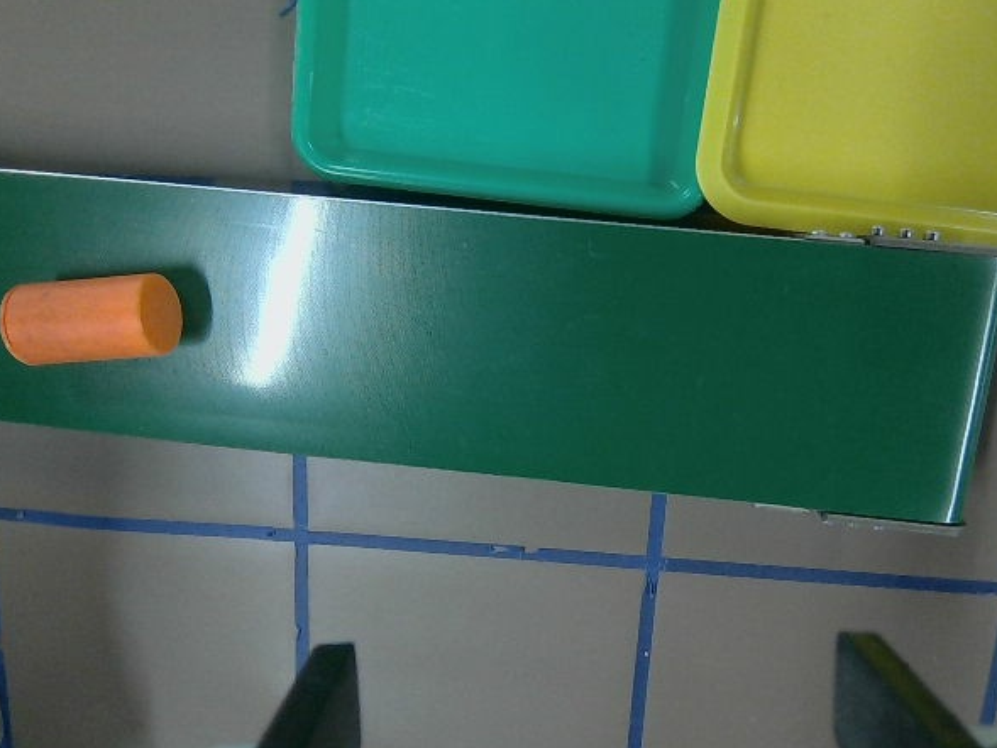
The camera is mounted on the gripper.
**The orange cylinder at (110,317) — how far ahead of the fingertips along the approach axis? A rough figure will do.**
27 cm

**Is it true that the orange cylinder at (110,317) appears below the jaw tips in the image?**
no

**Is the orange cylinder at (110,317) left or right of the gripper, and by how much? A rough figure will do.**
24 cm to the left

